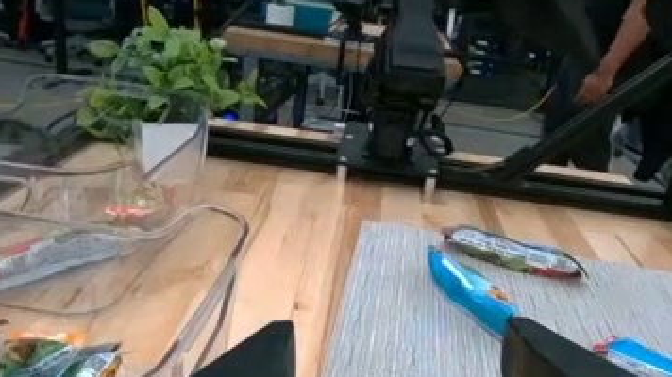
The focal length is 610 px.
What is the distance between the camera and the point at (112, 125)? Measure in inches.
25.2

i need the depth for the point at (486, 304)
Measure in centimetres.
45.6

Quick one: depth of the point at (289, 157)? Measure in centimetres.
76.1

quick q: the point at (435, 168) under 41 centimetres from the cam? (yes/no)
no

